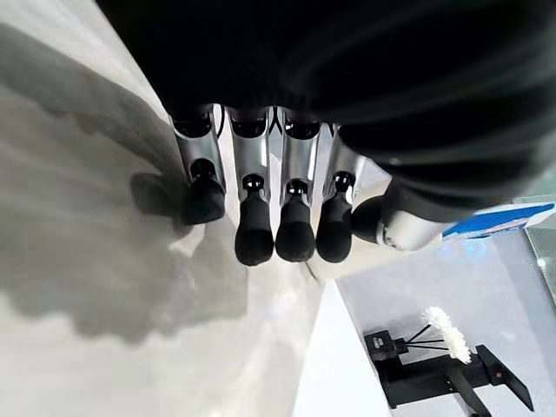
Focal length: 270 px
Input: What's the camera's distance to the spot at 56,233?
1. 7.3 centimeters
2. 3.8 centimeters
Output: 1. 7.3 centimeters
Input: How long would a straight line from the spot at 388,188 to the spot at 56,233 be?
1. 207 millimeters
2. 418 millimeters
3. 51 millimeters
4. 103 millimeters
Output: 4. 103 millimeters
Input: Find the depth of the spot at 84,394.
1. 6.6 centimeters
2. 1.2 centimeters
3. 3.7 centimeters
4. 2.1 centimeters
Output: 1. 6.6 centimeters
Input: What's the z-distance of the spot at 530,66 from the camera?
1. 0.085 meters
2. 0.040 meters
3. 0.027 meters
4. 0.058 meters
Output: 2. 0.040 meters
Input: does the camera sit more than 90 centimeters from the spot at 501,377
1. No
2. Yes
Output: 1. No
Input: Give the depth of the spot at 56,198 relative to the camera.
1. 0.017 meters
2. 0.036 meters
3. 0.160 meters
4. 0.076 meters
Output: 4. 0.076 meters
